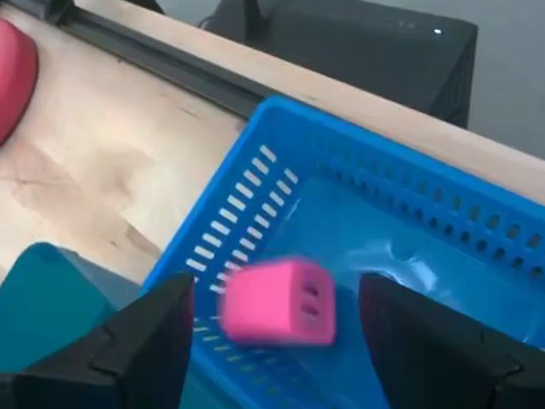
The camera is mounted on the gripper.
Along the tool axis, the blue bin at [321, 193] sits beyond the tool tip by 124 millimetres.
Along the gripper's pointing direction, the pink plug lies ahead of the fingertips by 53 millimetres.
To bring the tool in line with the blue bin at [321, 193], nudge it right.
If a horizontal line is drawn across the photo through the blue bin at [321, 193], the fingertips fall below it.
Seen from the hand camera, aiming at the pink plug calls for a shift down.
